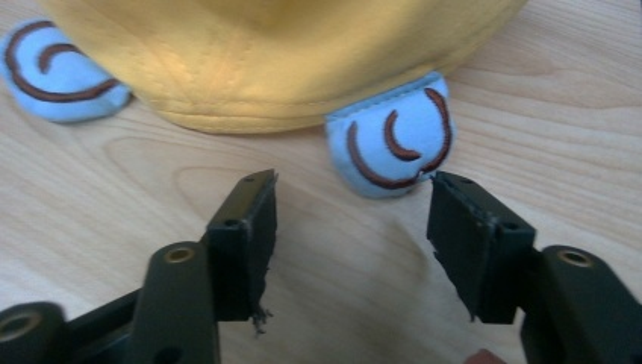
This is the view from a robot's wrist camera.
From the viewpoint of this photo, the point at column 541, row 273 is 63 mm away.
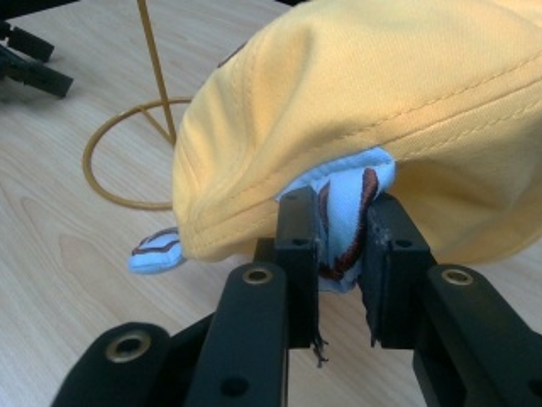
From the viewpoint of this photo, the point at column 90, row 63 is 462 mm away.
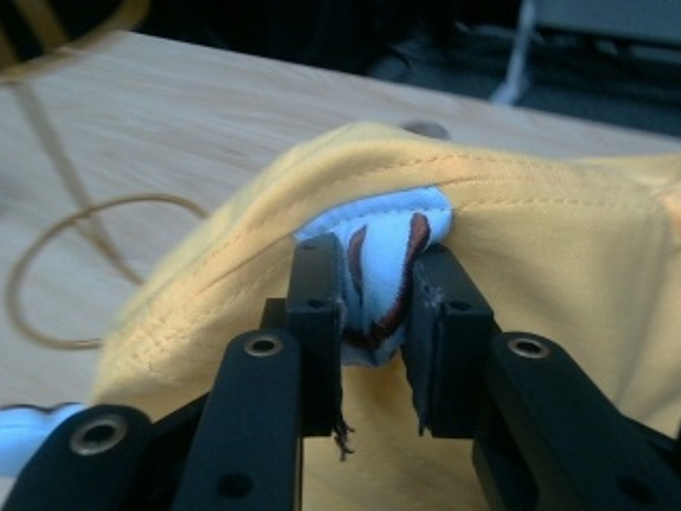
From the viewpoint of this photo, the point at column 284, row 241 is 108 mm away.
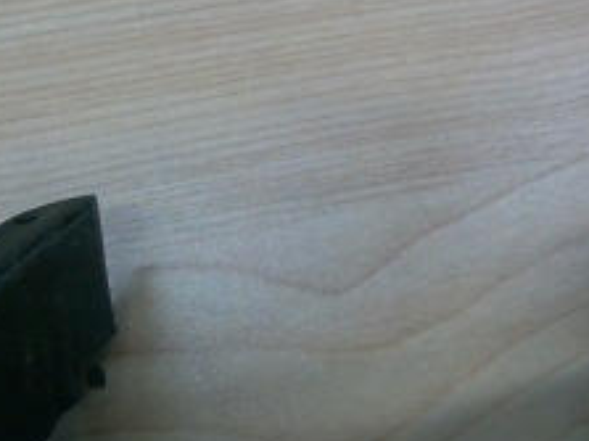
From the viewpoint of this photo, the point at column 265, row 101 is 144 mm away.
